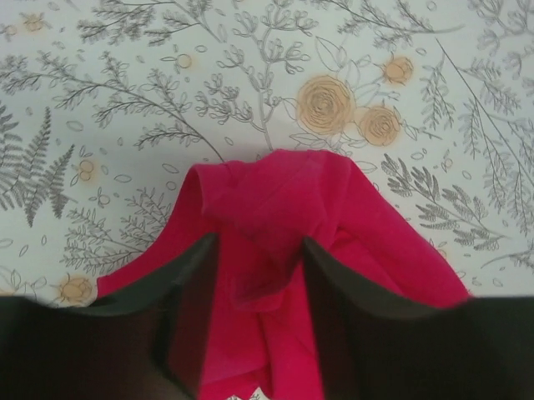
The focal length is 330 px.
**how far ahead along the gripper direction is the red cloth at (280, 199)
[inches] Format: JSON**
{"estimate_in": 0.8}

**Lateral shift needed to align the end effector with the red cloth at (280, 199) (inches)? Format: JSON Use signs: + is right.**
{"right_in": 0.4}

